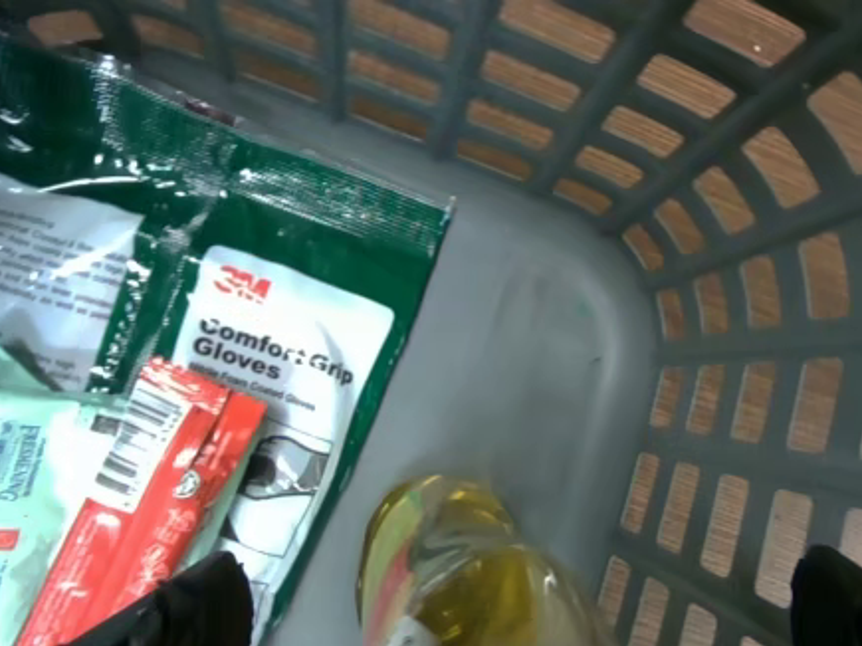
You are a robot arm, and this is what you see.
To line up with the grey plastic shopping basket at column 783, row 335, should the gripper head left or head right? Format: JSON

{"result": "right"}

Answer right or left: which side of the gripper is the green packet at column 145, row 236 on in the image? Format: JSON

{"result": "left"}

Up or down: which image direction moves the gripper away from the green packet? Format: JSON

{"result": "down"}

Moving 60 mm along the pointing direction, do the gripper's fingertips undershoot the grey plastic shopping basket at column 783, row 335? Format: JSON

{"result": true}

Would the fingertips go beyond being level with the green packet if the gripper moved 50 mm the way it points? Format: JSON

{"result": false}

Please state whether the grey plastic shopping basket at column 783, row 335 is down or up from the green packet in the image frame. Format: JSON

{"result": "down"}

